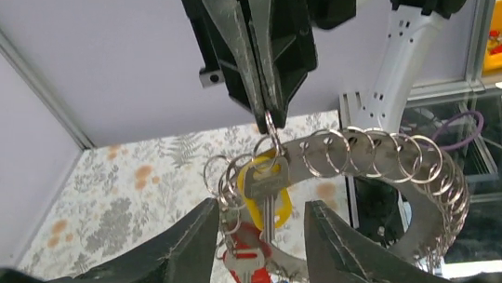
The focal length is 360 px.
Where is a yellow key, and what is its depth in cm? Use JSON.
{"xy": [260, 182], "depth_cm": 17.5}
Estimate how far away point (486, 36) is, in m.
0.734
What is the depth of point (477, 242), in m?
0.557
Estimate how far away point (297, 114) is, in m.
0.940
